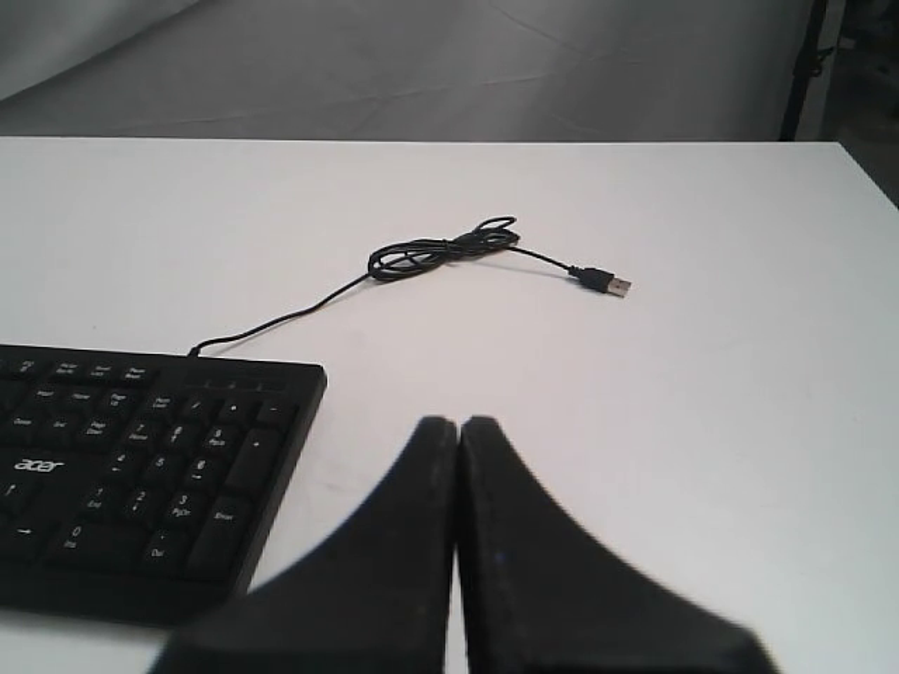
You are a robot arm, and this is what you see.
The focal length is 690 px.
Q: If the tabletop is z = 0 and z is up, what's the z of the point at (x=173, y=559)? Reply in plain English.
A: The point at (x=173, y=559) is 21 millimeters above the tabletop.
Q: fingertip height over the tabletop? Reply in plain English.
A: The fingertips are 166 millimeters off the tabletop.
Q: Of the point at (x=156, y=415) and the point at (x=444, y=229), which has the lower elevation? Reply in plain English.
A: The one that's lower is the point at (x=444, y=229).
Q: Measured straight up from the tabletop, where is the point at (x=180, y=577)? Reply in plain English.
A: The point at (x=180, y=577) is 19 millimeters above the tabletop.
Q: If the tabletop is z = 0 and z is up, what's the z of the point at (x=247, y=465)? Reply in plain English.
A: Relative to the tabletop, the height of the point at (x=247, y=465) is 23 millimeters.
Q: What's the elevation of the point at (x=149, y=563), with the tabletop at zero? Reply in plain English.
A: Measured up from the tabletop, the point at (x=149, y=563) is at 20 millimeters.
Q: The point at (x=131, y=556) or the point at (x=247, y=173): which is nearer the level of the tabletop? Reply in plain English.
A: Of the point at (x=131, y=556) and the point at (x=247, y=173), the point at (x=247, y=173) is lower.
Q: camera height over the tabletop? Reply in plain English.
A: The lens's height over the tabletop is 264 millimeters.
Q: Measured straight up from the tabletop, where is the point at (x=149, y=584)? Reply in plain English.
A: Measured up from the tabletop, the point at (x=149, y=584) is at 18 millimeters.
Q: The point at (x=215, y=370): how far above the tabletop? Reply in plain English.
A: Measured up from the tabletop, the point at (x=215, y=370) is at 21 millimeters.
